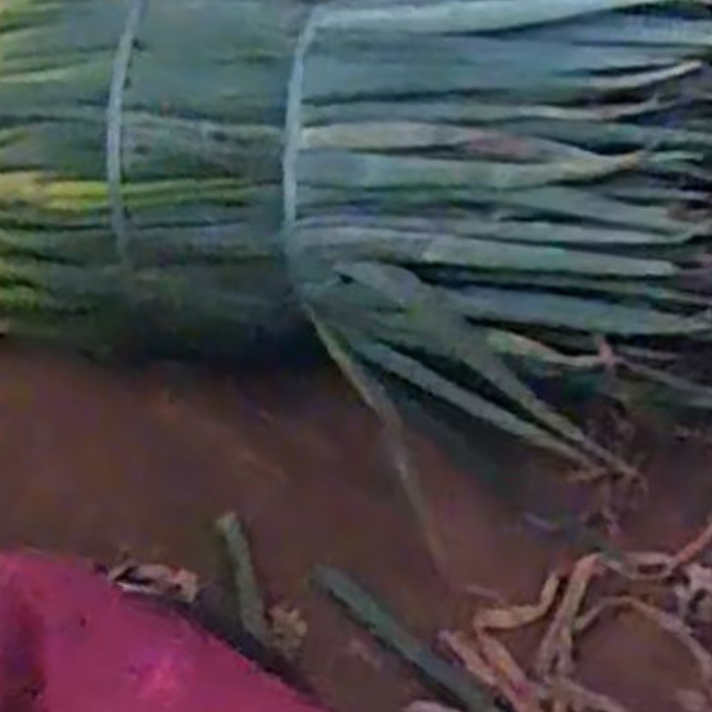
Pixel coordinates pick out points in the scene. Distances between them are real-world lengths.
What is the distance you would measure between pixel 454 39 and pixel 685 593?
17.07 inches

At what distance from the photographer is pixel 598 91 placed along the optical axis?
959 mm

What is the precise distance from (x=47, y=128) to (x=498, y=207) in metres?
0.33

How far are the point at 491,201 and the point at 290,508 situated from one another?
0.29 metres

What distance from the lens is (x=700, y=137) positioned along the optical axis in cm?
97.4

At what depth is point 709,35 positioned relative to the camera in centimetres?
97.5

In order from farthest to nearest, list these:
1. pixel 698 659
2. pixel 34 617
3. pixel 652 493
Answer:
1. pixel 652 493
2. pixel 698 659
3. pixel 34 617

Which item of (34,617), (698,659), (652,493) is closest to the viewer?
(34,617)

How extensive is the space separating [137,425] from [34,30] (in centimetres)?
32.3

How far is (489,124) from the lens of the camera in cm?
95.2

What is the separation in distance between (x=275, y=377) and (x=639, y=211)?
0.30 meters

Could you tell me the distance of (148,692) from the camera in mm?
345

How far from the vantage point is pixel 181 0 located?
101.5cm

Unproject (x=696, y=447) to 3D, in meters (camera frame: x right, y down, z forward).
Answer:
(0.261, 0.070, 1.018)

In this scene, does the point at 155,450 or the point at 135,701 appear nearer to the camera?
the point at 135,701

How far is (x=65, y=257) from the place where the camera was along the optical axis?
3.275 feet

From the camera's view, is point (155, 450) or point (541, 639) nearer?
point (541, 639)

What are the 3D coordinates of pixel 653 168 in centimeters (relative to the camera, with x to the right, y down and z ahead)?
(20.8, -13.0, 93.8)

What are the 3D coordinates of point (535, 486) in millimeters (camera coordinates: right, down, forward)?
(138, 100, 1013)

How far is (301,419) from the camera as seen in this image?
1021mm

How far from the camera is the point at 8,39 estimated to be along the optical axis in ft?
3.42

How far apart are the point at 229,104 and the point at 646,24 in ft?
0.99

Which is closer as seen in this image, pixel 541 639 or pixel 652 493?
pixel 541 639
